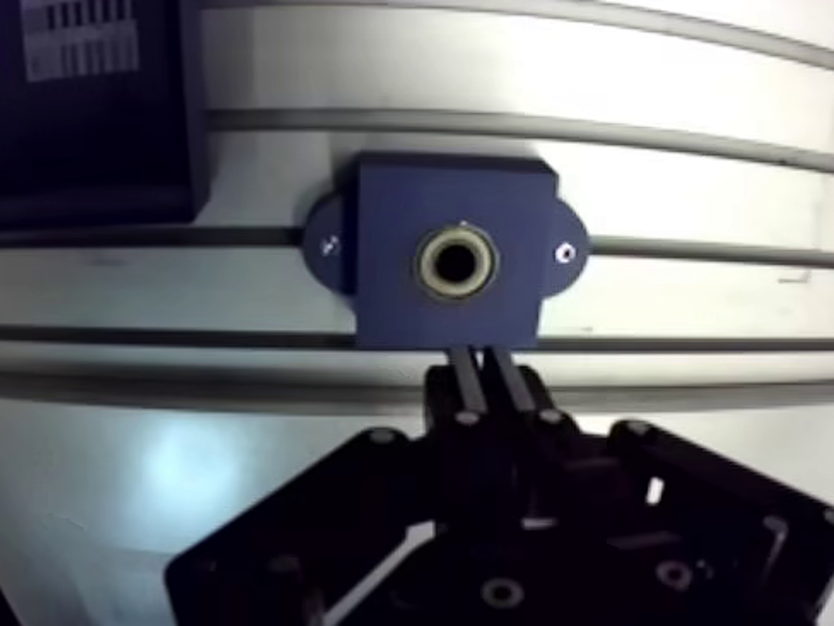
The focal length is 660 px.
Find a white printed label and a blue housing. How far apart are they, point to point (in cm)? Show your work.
White printed label: pixel (79, 12), depth ≈ 21.8 cm
Blue housing: pixel (378, 257), depth ≈ 24.9 cm
Gap across the image ≈ 15.0 cm
Depth gap = 24.9 − 21.8 = 3.1 cm
Distance = √(gap across the image² + depth gap²) = √(15.0² + 3.1²) = 15.3 cm
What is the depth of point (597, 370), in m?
0.303
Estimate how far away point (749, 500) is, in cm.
10.4
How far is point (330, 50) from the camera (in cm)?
23.5
